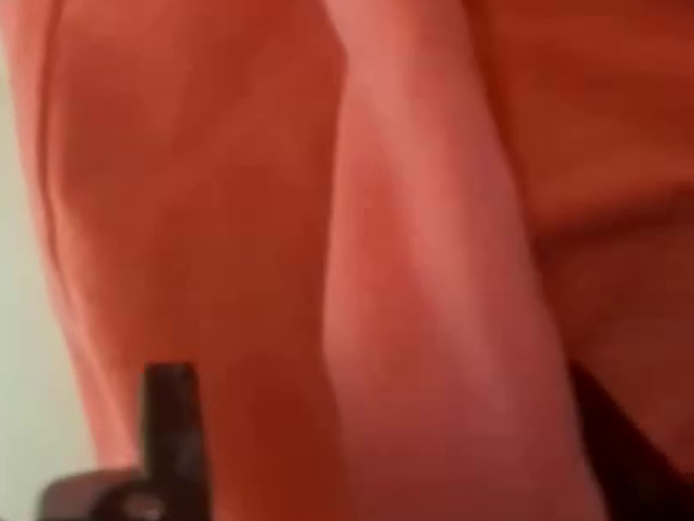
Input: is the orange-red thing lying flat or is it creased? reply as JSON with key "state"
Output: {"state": "creased"}
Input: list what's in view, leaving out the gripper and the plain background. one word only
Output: fabric
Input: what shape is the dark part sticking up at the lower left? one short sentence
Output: It's a narrow, roughly rectangular upright bar.
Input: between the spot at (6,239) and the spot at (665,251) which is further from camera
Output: the spot at (6,239)
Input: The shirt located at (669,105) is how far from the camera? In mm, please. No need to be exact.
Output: 165 mm
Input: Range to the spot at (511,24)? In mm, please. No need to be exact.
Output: 164 mm
